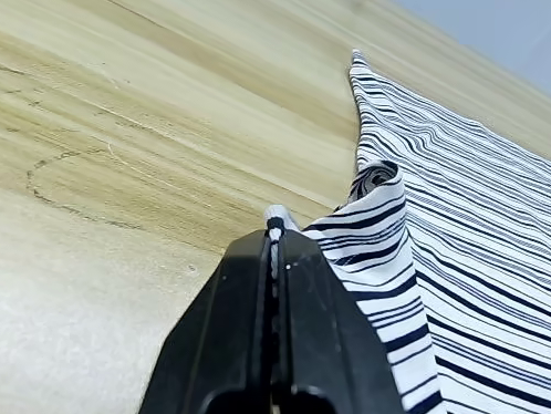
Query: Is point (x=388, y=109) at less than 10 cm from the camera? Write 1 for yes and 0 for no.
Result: 0
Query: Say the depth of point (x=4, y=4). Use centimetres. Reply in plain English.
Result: It's 17.3 cm away.
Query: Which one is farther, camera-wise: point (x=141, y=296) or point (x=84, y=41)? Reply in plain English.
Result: I think point (x=84, y=41).
